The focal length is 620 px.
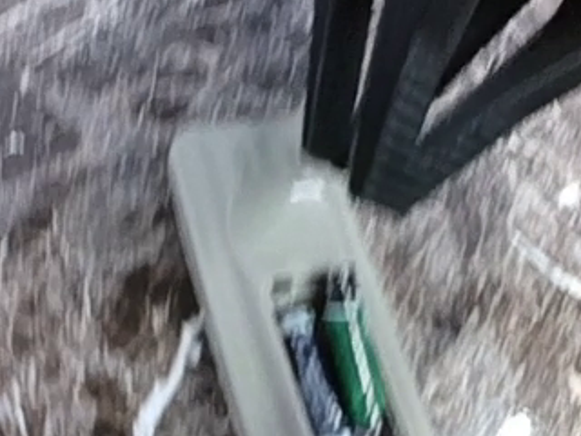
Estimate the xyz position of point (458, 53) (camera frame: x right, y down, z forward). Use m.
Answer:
(0.037, -0.036, 0.131)

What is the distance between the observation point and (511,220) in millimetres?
216

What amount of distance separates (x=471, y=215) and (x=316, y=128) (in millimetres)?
101

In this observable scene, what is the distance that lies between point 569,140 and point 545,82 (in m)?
0.146

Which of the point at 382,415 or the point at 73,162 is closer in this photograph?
the point at 382,415

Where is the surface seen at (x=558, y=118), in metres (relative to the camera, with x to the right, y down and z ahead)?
(0.115, -0.043, 0.251)

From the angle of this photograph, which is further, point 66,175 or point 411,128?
point 66,175

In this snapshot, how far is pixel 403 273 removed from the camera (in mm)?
194

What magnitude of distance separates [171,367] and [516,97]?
4.29 inches

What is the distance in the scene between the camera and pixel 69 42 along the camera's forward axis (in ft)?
0.660

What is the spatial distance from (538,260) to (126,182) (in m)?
0.143

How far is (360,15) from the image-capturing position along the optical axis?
12.1 centimetres

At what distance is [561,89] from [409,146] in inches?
1.38

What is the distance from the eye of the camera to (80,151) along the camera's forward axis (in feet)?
0.602

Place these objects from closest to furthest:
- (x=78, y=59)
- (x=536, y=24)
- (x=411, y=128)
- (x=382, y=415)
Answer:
(x=411, y=128)
(x=382, y=415)
(x=78, y=59)
(x=536, y=24)

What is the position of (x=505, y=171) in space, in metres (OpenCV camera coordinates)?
(0.081, -0.018, 0.226)

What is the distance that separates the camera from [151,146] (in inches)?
7.52

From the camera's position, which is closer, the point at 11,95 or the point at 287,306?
the point at 287,306

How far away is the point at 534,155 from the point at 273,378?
0.149 metres

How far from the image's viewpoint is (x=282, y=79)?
0.218 meters

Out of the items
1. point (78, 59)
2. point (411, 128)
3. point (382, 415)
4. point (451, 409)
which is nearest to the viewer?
point (411, 128)

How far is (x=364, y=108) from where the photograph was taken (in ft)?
0.384

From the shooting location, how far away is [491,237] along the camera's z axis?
210 millimetres
